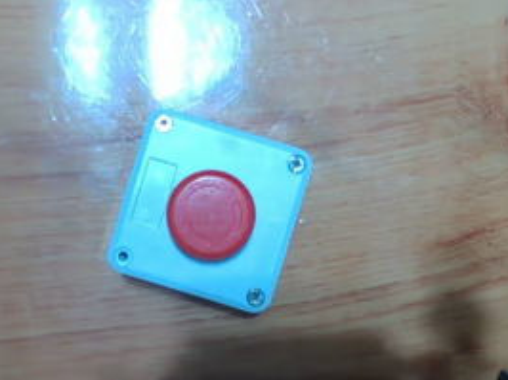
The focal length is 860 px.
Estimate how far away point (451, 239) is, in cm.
42.8
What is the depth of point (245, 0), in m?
0.43
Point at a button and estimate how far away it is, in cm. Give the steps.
Pixel: (212, 214)
Opposite edges: (211, 170), (211, 260)
Size in pixels = 260 - 170 = 90 px
Real size ≈ 3.6 cm
Depth = focal length · real size / size in pixels = 860 · 3.6 / 90 = 34.4 cm
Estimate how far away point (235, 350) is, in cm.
43.0
